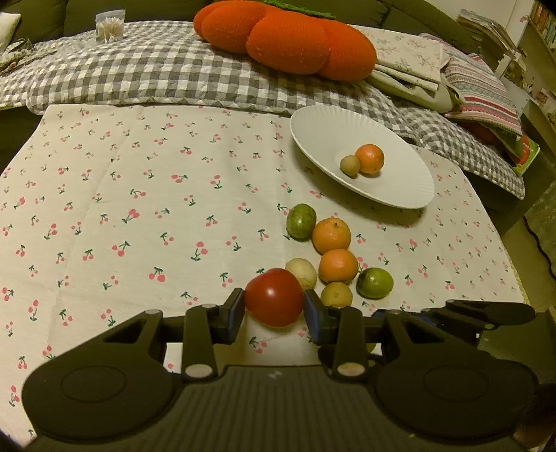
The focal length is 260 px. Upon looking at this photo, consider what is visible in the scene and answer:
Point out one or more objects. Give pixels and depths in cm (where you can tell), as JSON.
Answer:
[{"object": "red tomato", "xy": [274, 297], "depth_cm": 14.1}, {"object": "cherry-print cloth", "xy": [138, 208], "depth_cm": 22.0}, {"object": "floor", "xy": [521, 255]}, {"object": "grey checked blanket", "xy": [146, 76], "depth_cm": 30.3}, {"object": "orange pumpkin-shaped cushion", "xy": [288, 38], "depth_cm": 29.8}]

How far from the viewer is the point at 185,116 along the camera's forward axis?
32.3 centimetres

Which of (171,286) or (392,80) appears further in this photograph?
(392,80)

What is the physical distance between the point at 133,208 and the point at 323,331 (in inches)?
8.02

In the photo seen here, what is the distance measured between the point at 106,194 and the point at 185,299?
0.460ft

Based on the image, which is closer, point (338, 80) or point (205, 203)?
point (205, 203)

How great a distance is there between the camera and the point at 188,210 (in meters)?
0.231

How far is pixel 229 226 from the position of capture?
229 millimetres

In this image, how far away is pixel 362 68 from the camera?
36.0 centimetres

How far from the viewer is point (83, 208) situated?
20.2 cm

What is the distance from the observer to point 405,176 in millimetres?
329

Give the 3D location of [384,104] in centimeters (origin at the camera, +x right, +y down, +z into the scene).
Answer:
(22.1, -26.0, 43.9)

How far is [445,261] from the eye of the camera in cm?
27.3

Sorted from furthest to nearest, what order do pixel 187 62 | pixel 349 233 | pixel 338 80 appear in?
pixel 338 80 → pixel 187 62 → pixel 349 233

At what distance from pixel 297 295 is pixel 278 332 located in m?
0.052

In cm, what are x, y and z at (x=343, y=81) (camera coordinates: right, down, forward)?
(13.1, -29.1, 42.1)

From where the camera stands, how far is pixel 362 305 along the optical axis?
213mm

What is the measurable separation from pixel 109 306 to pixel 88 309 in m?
0.019
